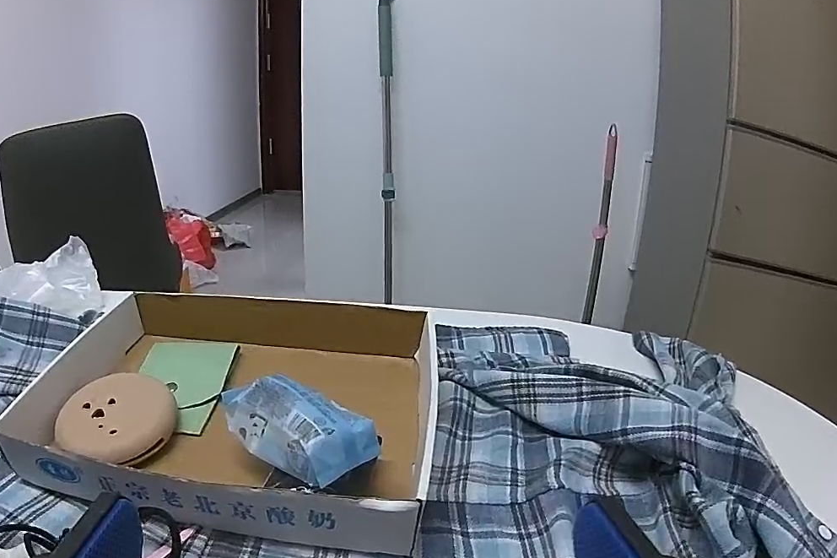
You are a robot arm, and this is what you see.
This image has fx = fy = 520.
> Is the claim 'the blue tissue pack is not on the right side of the photo' correct?
yes
> To centre the blue tissue pack in the next shot, should the wrist yaw left or right?
left
